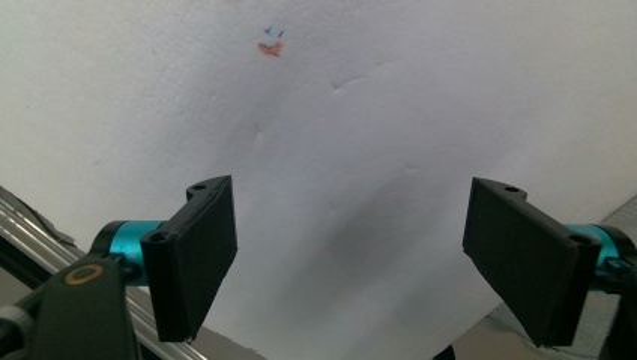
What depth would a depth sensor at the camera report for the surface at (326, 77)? It's 12.7cm away.
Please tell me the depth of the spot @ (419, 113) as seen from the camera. Its depth is about 12.7cm.
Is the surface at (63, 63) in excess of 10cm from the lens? Yes.
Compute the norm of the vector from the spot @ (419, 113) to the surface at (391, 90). Somewhere around 1.4cm.
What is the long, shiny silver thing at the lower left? a metal rail
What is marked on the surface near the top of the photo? There are two small blue marks above a curved red mark, like a smiley face.
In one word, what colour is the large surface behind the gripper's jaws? White
